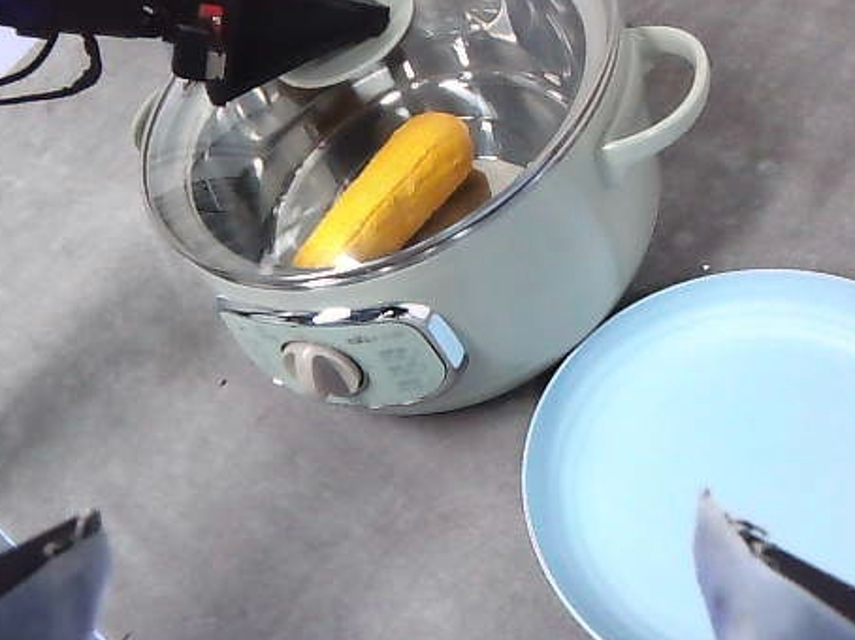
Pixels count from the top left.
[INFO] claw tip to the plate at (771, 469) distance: 29 cm.
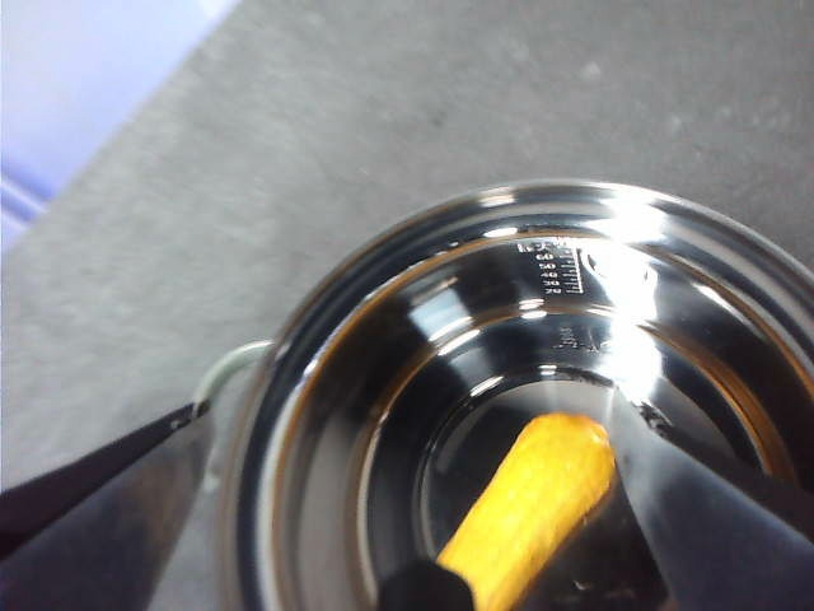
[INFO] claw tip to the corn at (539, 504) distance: 12 cm.
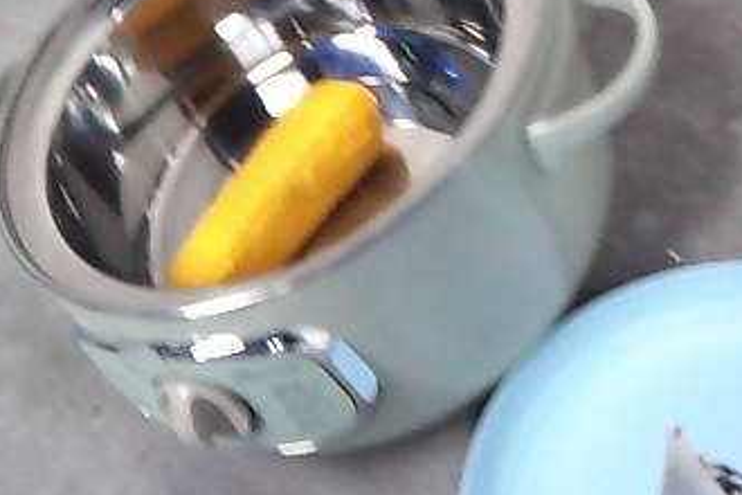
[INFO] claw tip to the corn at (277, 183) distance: 30 cm.
